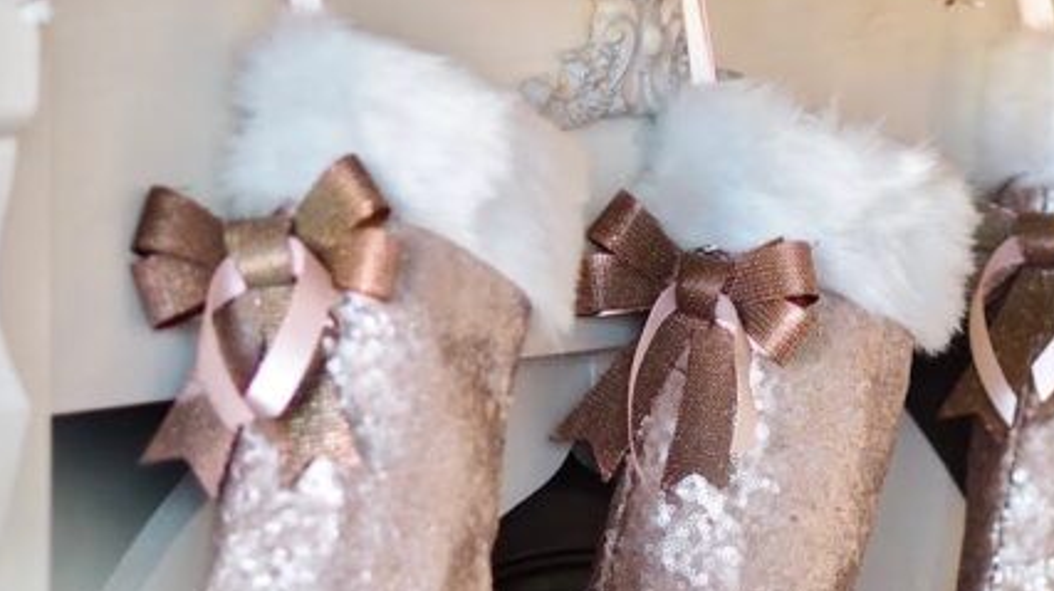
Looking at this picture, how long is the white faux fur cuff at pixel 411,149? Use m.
0.173 m.

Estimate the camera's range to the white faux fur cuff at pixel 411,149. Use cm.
219.5 cm.

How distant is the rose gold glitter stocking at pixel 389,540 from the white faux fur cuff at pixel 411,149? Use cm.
18.1 cm.

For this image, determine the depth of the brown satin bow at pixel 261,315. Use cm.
218.9 cm.

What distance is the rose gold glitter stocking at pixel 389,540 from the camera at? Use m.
2.190 m.

